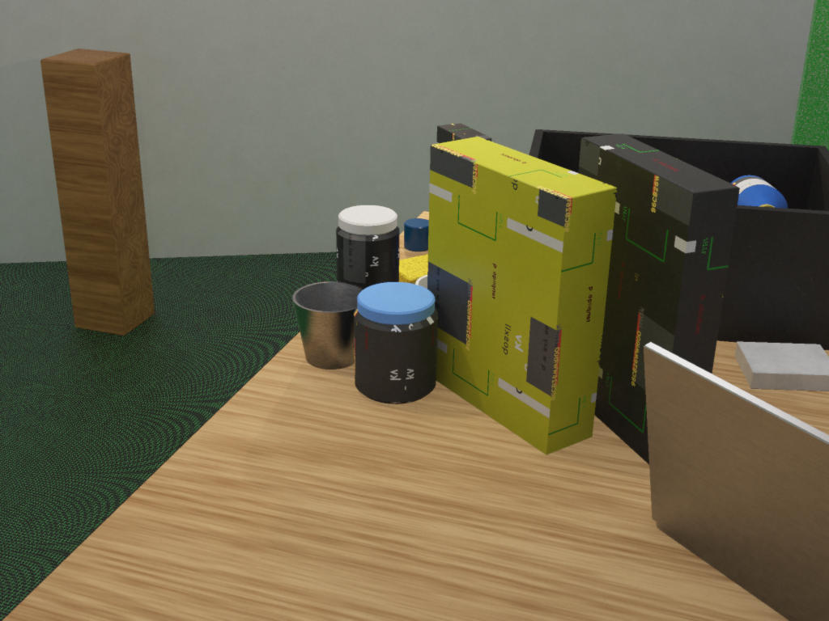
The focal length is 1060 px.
- Given 55 centimetres, is the surface at column 387, row 392 nearer the camera than that?
- nope
- Estimate how far from the lens the cup @ column 327, row 327 is.
- 117.0 centimetres
- Which is closest to the camera between the cylinder @ column 416, row 234 and the box @ column 784, row 365?
- the box
- If you measured from the camera, would the surface at column 583, row 92 or the surface at column 650, row 331 be closer?
- the surface at column 650, row 331
- Let me check the distance from the cup @ column 327, row 327 to the cylinder @ column 416, row 234.
- 39.3 centimetres
